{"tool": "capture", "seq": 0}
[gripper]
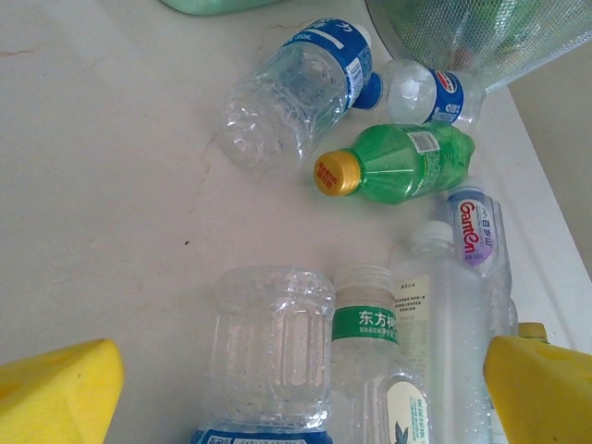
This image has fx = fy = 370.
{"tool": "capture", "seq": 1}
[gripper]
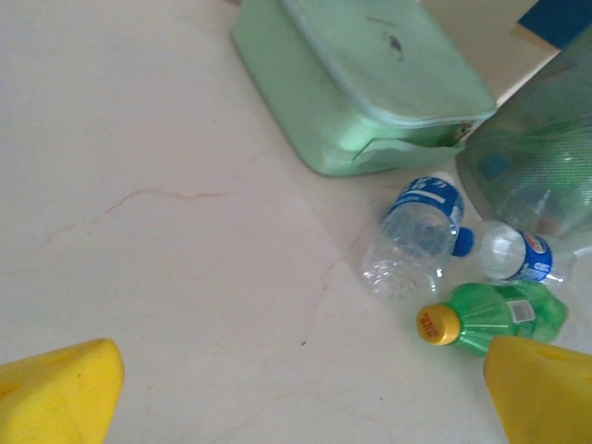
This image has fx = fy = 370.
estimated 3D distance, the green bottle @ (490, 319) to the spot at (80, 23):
16.5 inches
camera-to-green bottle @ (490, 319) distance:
11.2 inches
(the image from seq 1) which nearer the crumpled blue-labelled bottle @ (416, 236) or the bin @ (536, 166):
The crumpled blue-labelled bottle
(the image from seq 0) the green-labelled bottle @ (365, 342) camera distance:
8.0 inches
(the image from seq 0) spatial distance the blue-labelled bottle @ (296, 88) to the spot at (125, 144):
4.0 inches
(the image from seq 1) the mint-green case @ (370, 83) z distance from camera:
12.0 inches
